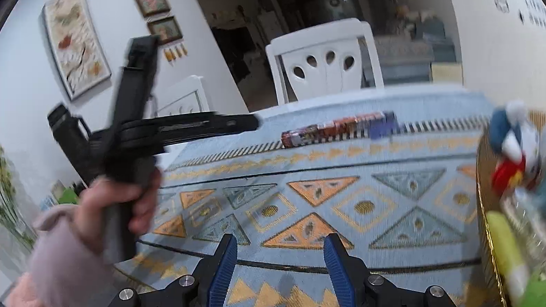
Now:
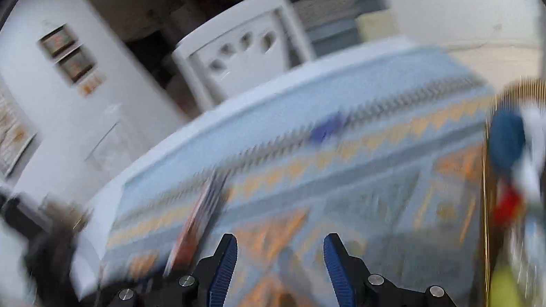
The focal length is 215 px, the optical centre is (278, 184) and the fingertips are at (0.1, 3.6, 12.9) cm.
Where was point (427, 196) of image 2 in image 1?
[448, 185]
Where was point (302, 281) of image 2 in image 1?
[340, 223]
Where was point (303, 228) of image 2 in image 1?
[348, 189]
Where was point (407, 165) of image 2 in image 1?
[437, 164]
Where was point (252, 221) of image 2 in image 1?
[309, 178]
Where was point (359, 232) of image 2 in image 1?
[392, 199]
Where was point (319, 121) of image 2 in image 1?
[376, 125]
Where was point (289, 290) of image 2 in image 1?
[328, 227]
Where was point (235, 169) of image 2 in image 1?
[301, 144]
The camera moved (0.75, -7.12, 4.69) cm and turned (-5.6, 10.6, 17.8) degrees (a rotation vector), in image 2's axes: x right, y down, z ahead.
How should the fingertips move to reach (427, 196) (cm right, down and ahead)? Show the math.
In image 1: (448, 185)
Lens distortion: too large to triangulate
Depth by eye ≈ 14.0 cm
Right of the camera ≈ 11.8 cm
Down from the camera ≈ 1.0 cm
Offset = (right, down, depth) − fingertips = (11.8, 1.0, 14.0) − (0.1, 3.6, 12.9) = (11.7, -2.6, 1.1) cm
Would the fingertips close on that exact spot? no
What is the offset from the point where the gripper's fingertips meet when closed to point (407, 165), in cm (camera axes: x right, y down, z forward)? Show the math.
In image 1: (437, 164)
Lens distortion: too large to triangulate
Depth by eye ≈ 16.4 cm
Right of the camera ≈ 11.3 cm
Down from the camera ≈ -1.7 cm
Offset = (right, down, depth) − fingertips = (11.3, -1.7, 16.4) − (0.1, 3.6, 12.9) = (11.2, -5.3, 3.5) cm
Would the fingertips close on that exact spot? no
